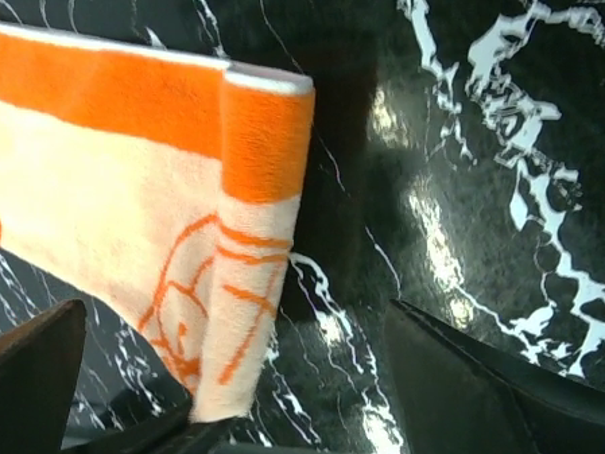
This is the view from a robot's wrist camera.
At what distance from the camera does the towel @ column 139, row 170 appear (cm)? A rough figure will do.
31

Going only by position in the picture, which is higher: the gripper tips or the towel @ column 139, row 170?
the towel @ column 139, row 170

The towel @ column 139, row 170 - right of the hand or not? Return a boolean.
false

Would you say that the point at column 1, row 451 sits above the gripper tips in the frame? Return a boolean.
false

